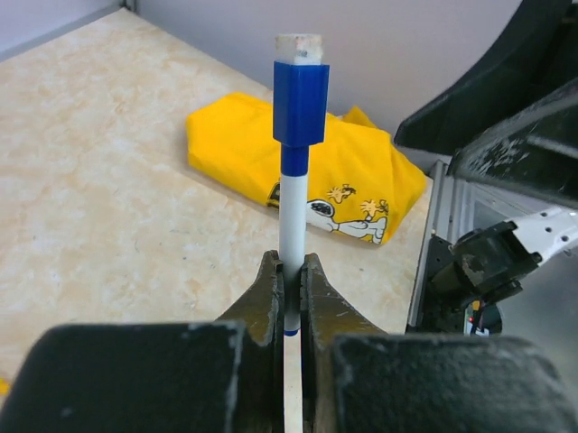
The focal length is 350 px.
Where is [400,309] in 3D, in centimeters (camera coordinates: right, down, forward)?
(15.2, 13.2, 50.1)

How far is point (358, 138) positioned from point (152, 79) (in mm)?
367

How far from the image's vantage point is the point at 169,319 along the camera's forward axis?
39.3 cm

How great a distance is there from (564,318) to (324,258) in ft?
1.435

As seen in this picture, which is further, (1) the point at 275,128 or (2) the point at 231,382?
(1) the point at 275,128

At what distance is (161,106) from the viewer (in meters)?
0.572

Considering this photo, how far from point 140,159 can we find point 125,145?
0.103 ft

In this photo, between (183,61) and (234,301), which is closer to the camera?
(234,301)

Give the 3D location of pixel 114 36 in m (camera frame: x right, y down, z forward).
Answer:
(-0.325, -0.328, 0.633)

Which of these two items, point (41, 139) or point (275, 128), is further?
point (41, 139)

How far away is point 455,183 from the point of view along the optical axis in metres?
0.707

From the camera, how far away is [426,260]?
562 millimetres

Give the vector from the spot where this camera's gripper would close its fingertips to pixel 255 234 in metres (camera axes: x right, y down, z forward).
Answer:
(-0.055, 0.006, 0.343)

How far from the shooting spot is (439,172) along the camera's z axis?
0.711 m

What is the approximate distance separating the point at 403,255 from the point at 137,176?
0.413 m

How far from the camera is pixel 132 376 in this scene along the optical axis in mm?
32

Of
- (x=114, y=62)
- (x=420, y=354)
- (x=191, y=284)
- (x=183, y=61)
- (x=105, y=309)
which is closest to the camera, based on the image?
(x=420, y=354)

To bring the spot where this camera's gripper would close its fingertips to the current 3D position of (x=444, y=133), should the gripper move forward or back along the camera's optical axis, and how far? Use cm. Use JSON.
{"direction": "forward", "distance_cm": 4.4}

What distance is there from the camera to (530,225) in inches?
16.83

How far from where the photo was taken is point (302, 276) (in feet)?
0.387

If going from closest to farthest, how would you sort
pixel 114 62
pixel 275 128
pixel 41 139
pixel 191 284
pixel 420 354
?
pixel 420 354 < pixel 275 128 < pixel 191 284 < pixel 41 139 < pixel 114 62

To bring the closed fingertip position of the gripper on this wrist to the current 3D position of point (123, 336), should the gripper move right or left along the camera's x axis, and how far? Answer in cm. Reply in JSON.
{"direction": "left", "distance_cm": 1.8}

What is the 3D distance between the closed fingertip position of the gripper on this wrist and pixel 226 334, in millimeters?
115

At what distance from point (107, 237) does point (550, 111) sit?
17.21 inches

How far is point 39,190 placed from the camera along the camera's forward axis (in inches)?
16.82

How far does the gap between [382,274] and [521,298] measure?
0.265 metres

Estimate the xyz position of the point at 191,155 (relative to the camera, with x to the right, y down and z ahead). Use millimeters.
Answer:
(-143, -86, 492)
